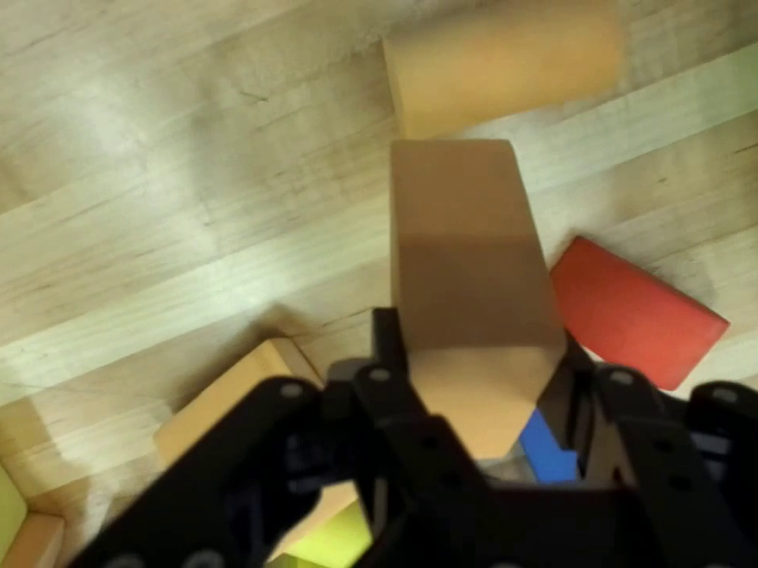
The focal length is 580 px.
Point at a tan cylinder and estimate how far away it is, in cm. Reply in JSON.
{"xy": [510, 57], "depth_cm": 18.8}
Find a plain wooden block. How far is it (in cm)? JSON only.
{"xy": [275, 357], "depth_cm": 23.9}
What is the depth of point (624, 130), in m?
0.24
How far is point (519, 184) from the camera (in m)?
0.16
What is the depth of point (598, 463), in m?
0.12
